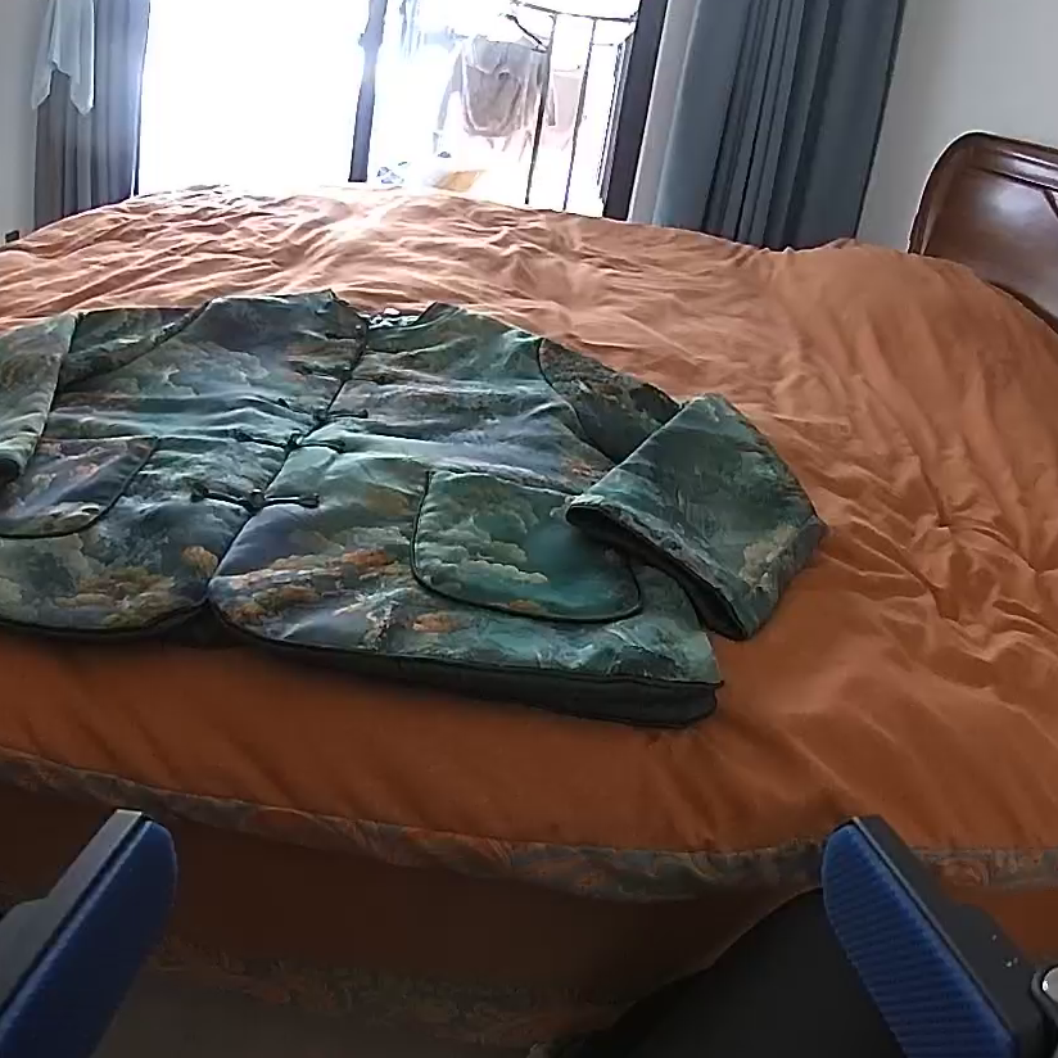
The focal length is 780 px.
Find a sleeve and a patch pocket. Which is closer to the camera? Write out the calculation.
Sleeve: pixel (705, 502), depth: about 64.9 cm
Patch pocket: pixel (498, 543), depth: about 55.0 cm
Compare the depths: 55.0 < 64.9
Closer to the camera: patch pocket
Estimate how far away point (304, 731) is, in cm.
45.3
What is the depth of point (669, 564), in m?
0.553
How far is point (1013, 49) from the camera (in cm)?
184.7
